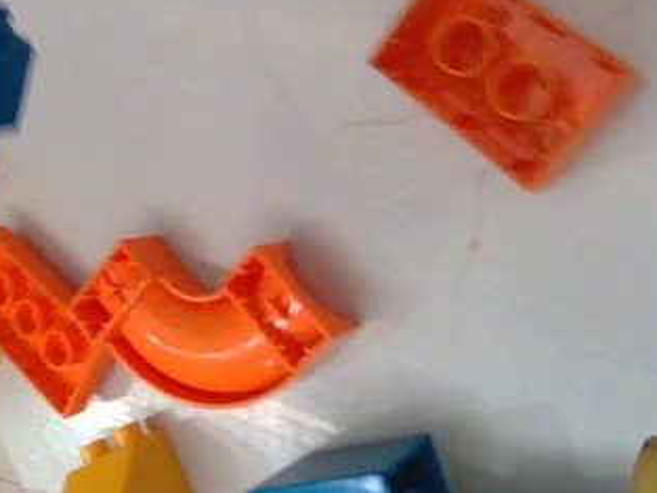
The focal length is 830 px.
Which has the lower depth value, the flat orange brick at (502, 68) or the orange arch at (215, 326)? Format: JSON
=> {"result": "flat orange brick"}
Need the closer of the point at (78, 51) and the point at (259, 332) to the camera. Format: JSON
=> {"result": "point at (259, 332)"}
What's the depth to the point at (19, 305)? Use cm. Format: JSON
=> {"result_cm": 26.4}
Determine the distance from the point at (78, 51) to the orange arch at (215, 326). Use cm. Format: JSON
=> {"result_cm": 10.3}
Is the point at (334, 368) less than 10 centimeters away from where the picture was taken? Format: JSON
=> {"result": false}
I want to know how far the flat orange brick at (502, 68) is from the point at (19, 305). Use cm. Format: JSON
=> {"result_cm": 17.2}
